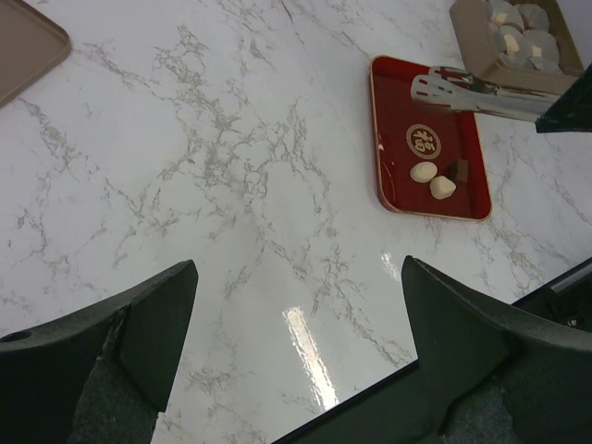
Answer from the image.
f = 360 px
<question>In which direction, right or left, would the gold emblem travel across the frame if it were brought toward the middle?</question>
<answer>left</answer>
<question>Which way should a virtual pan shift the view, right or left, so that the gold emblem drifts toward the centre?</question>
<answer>right</answer>
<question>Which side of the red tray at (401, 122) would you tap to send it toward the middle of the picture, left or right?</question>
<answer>right</answer>
